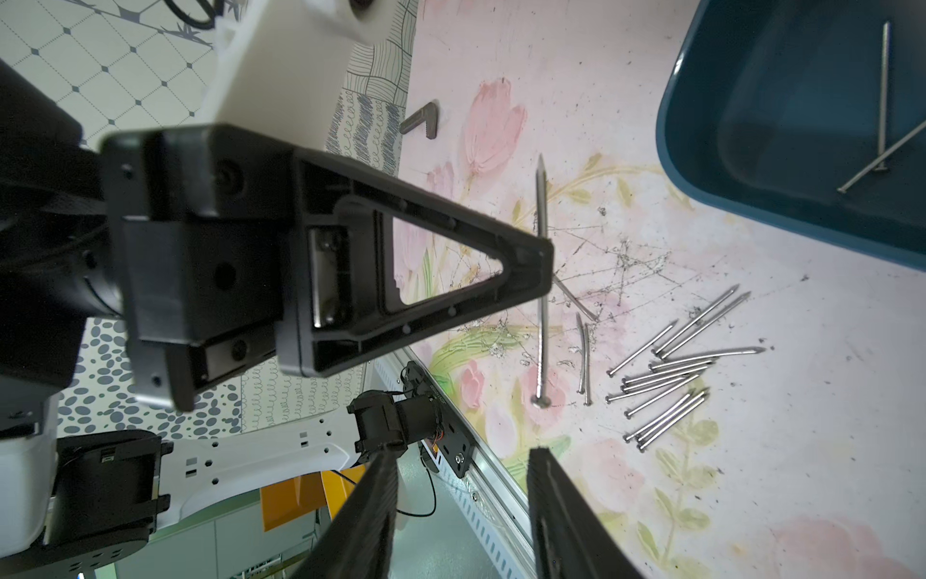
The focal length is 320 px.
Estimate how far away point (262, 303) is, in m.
0.098
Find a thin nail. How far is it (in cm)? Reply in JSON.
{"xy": [670, 326], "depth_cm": 25.7}
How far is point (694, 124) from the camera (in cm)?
20.5
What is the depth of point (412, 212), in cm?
9.8
